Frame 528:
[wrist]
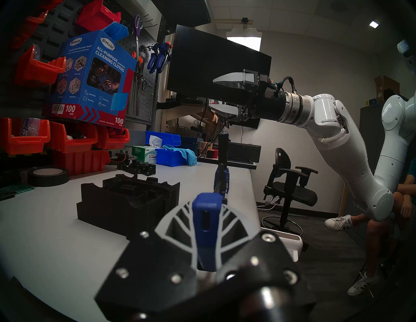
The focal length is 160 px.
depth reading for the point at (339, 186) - 233 centimetres
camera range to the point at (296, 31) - 219 centimetres
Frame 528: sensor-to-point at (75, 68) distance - 32 centimetres
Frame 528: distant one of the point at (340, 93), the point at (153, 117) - The point at (340, 93)
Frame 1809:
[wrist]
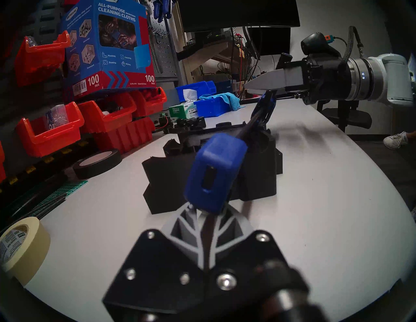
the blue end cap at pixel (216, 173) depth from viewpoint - 9 centimetres
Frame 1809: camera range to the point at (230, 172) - 9 centimetres
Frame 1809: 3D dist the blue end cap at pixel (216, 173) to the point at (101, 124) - 34 centimetres
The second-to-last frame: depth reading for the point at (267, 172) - 260 centimetres
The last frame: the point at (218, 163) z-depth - 9 centimetres
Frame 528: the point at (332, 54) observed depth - 216 centimetres
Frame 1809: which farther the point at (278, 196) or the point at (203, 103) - The point at (203, 103)
